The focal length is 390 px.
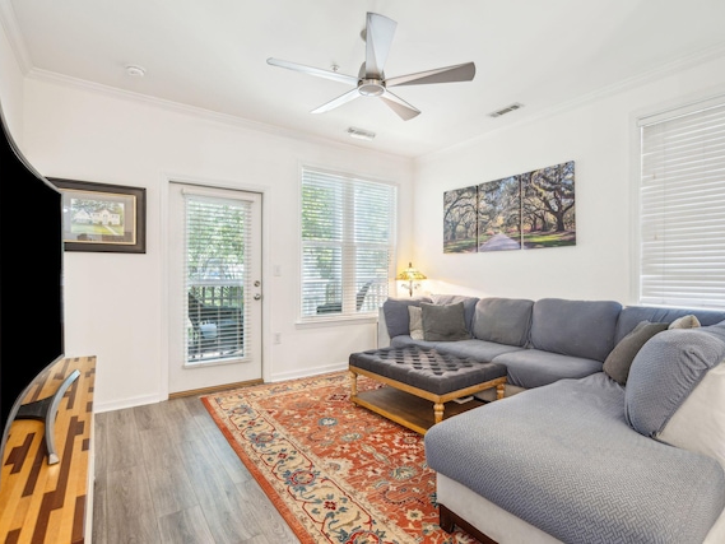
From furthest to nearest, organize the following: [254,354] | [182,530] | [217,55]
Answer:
[254,354] → [217,55] → [182,530]

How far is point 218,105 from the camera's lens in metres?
3.59

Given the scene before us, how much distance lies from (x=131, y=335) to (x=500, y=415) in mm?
3094

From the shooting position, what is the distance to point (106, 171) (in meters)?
3.31

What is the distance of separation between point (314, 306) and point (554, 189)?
274 cm

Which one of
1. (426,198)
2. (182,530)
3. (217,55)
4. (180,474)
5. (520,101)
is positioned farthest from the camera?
(426,198)

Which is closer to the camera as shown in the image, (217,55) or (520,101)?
(217,55)

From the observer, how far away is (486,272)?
4235 mm

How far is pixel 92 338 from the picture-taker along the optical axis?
10.7 ft

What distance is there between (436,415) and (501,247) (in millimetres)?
2190

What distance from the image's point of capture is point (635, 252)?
3039 mm

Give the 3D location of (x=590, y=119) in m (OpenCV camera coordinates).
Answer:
(1.98, -1.33, 3.31)

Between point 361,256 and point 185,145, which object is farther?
point 361,256

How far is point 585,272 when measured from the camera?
3.36 meters

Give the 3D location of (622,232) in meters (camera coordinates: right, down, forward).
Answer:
(2.13, -0.32, 3.11)

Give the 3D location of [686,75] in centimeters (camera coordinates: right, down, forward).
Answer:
(235, -143, 274)

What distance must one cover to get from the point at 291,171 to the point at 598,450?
12.2ft

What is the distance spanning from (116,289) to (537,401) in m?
3.30

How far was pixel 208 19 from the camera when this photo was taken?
239 centimetres

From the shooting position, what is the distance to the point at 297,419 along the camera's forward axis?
3.02 metres

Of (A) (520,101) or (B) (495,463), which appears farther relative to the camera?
(A) (520,101)

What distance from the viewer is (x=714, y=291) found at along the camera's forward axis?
2.64m

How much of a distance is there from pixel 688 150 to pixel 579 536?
2.92 m
